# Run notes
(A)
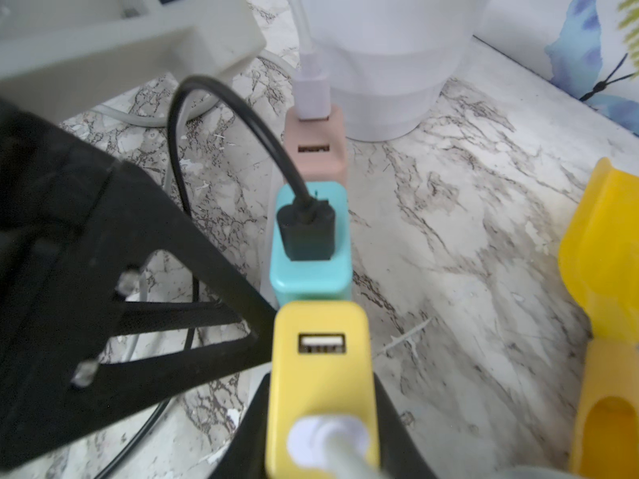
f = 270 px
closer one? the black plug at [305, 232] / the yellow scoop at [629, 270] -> The black plug.
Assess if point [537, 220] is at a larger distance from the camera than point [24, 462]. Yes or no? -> Yes.
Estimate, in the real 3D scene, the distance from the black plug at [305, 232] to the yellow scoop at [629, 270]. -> Approx. 0.185 m.
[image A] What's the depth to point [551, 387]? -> Approx. 0.126 m.
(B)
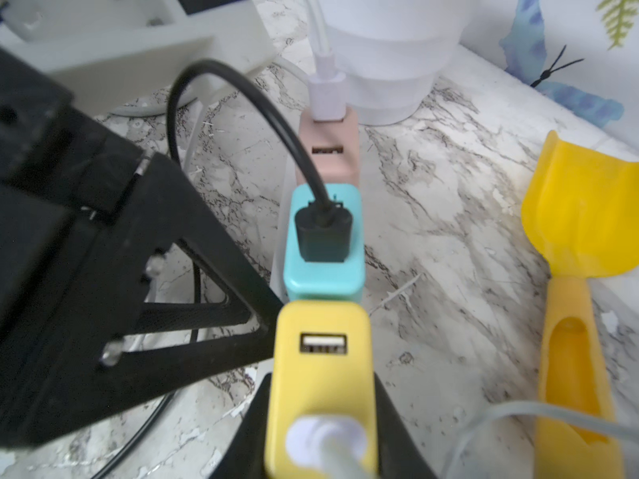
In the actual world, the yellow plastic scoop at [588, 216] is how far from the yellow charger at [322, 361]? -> Approx. 0.206 m.
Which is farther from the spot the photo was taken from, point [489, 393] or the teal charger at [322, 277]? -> Point [489, 393].
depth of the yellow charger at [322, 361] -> Approx. 0.068 m.
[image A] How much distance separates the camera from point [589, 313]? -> Approx. 0.136 m.
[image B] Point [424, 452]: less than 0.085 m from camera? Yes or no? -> No.
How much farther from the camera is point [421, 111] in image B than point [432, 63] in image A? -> 0.088 m.
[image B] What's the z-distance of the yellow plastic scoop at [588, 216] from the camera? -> Approx. 0.175 m.
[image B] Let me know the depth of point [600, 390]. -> Approx. 0.110 m.
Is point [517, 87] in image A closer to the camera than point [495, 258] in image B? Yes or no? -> No.
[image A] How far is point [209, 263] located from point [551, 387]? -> Approx. 0.158 m.
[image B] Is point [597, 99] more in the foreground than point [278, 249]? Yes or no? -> No.
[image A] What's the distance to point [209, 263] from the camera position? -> Approx. 0.079 m.
